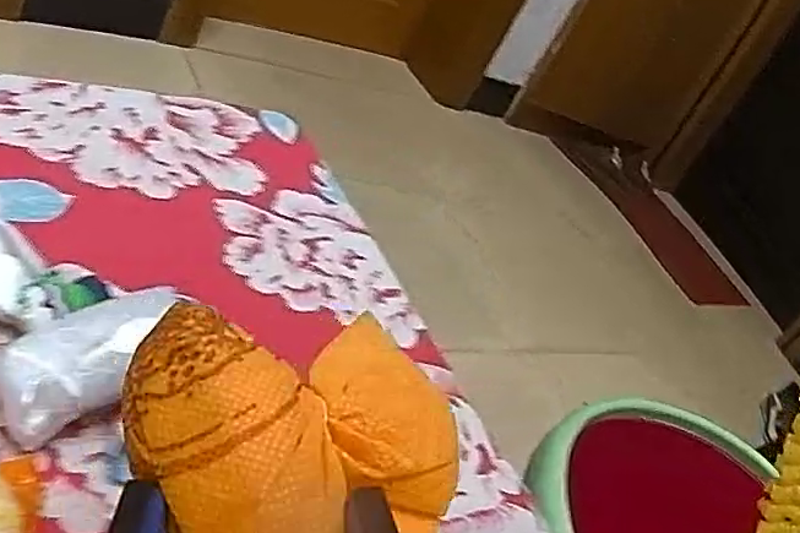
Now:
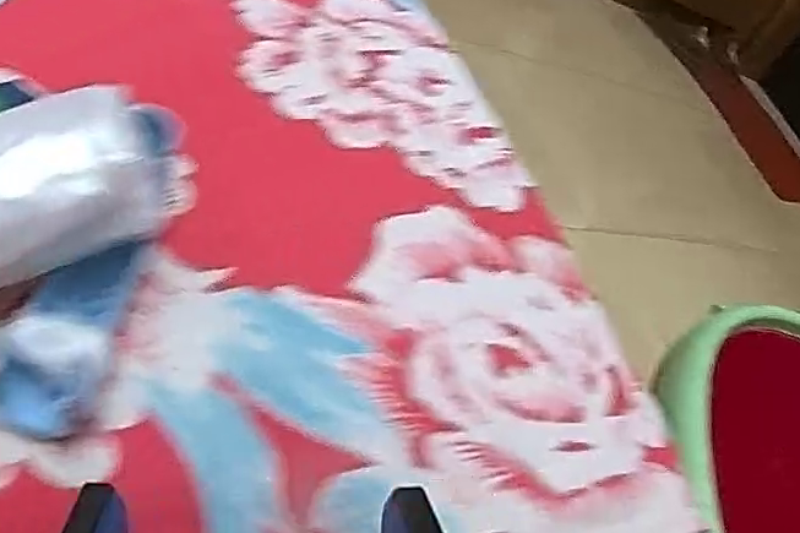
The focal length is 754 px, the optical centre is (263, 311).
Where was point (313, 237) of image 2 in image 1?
hidden
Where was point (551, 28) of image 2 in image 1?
[470, 164]
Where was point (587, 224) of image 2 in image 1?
[511, 347]
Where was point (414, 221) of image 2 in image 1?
hidden
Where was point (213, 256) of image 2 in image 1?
hidden
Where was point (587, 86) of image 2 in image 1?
[504, 216]
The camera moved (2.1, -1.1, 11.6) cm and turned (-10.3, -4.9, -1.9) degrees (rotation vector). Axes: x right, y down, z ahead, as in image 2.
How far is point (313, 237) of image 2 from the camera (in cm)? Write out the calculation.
Same point in image 1: hidden, so can't triangulate
Depth ≈ 19.6 cm
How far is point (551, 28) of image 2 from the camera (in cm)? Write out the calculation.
Same point in image 1: (470, 164)
Lens distortion: too large to triangulate
Depth ≈ 168.1 cm
